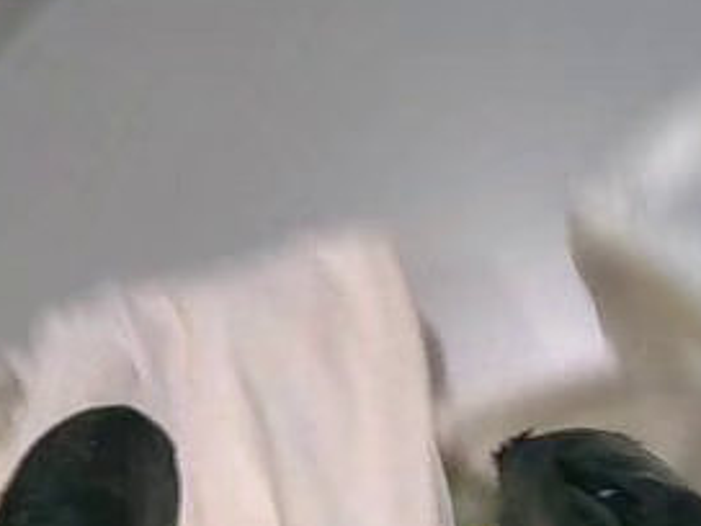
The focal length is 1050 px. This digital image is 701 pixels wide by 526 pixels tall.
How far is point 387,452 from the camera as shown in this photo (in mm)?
302

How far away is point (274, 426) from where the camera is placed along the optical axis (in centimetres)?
32.9

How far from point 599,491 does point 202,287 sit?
0.306 meters

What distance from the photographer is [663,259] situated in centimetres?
25.8

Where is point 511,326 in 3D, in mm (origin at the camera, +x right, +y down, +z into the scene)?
(52, 22, 353)

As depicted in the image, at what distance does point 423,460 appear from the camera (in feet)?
0.968

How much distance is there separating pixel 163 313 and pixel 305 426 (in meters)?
0.079

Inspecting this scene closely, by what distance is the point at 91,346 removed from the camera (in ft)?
1.218

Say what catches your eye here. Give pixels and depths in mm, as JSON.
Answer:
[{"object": "cloth", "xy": [287, 455], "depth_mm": 319}]

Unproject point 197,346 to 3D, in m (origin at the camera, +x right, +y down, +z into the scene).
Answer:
(-0.054, 0.030, 0.362)

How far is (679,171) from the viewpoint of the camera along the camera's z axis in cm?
28.2

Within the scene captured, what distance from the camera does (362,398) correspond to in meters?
0.322

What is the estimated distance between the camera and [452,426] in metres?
0.295
